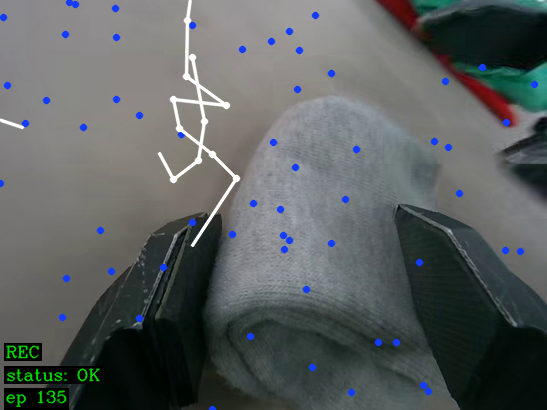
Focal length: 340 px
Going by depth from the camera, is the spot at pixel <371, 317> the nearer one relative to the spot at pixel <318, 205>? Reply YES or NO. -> YES.
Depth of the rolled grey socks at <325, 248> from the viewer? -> Close to 8.4 cm.
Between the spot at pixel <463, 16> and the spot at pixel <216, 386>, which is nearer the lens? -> Going with the spot at pixel <216, 386>.
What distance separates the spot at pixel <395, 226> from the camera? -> Depth: 10.5 cm.
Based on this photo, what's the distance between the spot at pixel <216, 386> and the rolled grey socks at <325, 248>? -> It's about 4.3 cm.
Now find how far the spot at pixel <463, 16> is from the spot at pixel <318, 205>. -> I get 11.3 cm.
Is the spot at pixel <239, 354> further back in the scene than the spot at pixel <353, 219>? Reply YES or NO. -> NO.
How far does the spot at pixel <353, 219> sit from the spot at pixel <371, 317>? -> Close to 3.2 cm.
